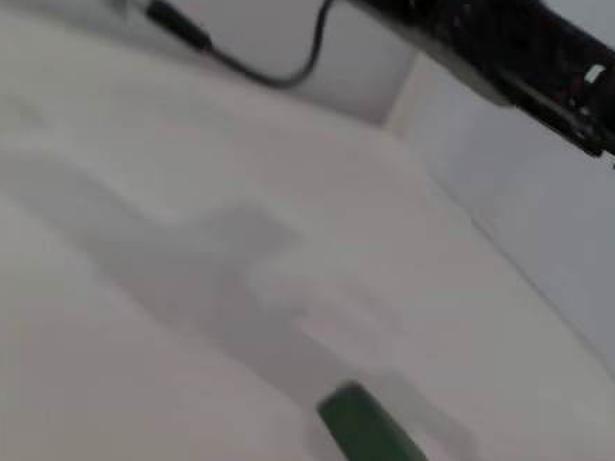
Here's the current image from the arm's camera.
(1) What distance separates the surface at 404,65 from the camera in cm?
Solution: ~68.6 cm
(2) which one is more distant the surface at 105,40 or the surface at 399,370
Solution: the surface at 105,40
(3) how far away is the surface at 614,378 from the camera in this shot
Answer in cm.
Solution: ~49.3 cm
